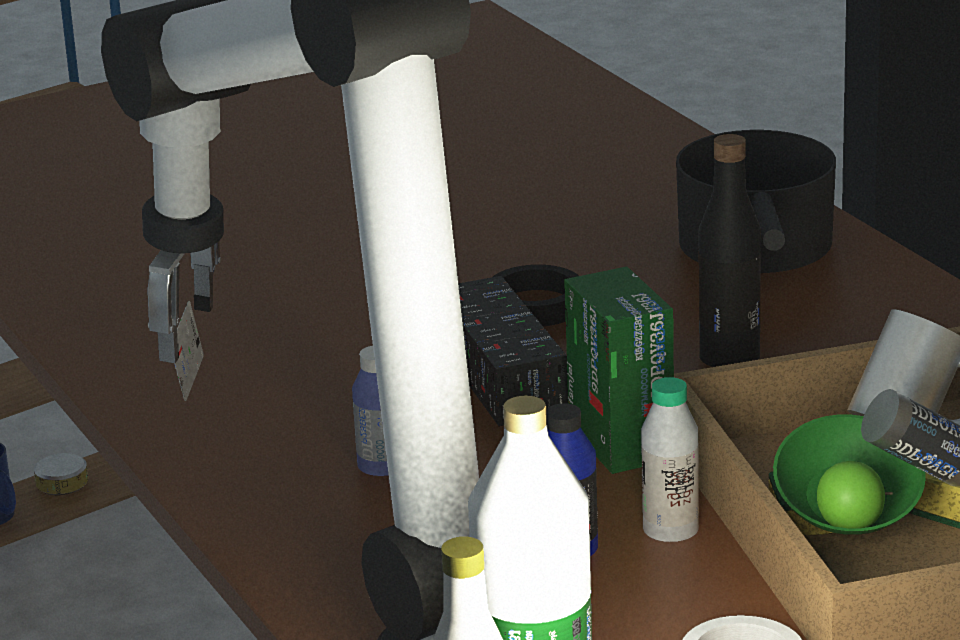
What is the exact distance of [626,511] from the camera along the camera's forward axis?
239.9 centimetres

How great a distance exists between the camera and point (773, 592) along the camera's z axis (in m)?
2.267

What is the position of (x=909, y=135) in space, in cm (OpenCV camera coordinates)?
(66.8, -28.7, 417.7)

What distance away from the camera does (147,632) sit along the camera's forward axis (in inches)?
156.07

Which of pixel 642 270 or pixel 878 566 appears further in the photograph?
pixel 642 270

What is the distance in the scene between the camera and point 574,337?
2.481 meters

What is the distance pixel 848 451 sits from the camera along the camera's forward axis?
2353 mm

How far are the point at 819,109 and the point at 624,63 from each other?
0.510m

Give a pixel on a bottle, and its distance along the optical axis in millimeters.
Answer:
(533, 532), 1921 millimeters

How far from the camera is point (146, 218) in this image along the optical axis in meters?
2.337

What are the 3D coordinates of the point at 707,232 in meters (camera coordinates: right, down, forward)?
(0.219, -0.084, 2.586)

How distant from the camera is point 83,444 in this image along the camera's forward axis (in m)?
4.495

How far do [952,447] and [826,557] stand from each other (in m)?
0.146

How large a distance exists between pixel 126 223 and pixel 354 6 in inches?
45.83

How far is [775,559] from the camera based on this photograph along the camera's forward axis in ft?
7.377

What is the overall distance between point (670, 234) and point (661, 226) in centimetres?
2.4

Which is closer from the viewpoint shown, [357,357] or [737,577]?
[737,577]

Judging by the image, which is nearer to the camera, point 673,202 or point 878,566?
point 878,566
